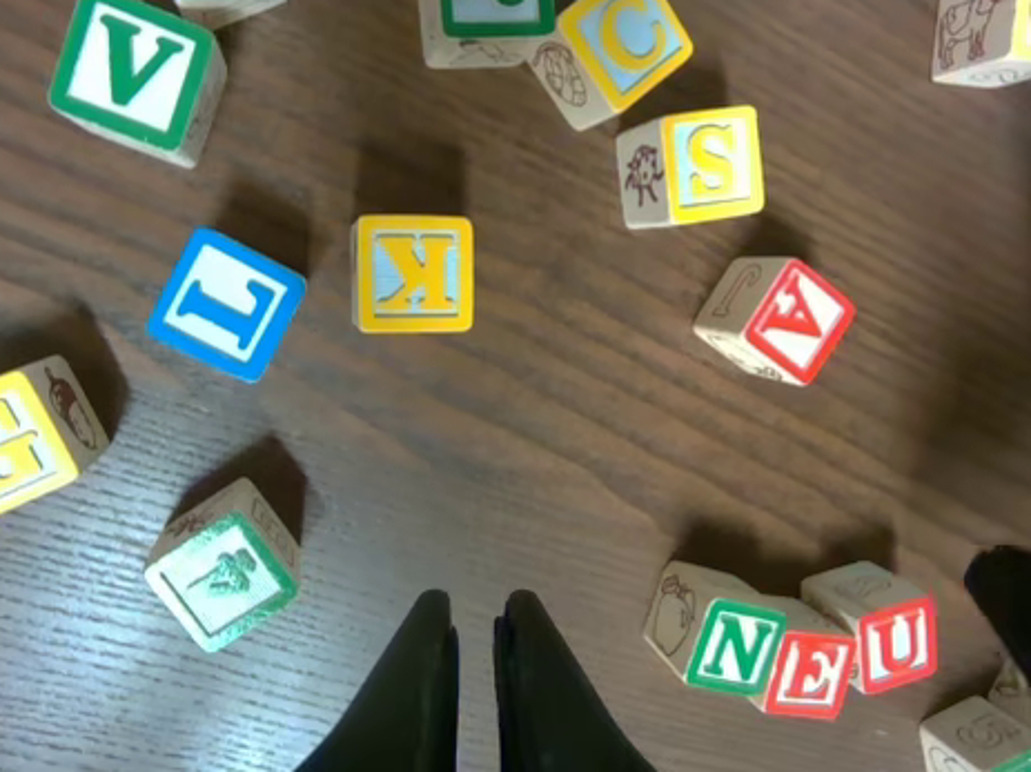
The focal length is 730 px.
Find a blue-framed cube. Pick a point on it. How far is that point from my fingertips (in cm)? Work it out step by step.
Where the fingertips would meet: at (463, 632), depth: about 9.5 cm
Blue-framed cube: at (230, 299), depth: about 17.9 cm
Forward = object depth - fingertip depth = 17.9 - 9.5 = 8.4 cm
Right of the fingertips: about -5.9 cm
Down from the fingertips: about -5.3 cm
Distance = sqrt(forward^2 + right^2 + down^2) = sqrt(8.4^2 + (-5.9)^2 + (-5.3)^2) = 11.6 cm
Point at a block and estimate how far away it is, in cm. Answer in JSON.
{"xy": [7, 439], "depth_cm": 17.2}
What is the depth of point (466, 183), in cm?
21.7
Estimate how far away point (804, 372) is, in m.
0.218
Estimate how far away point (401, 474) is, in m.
0.227
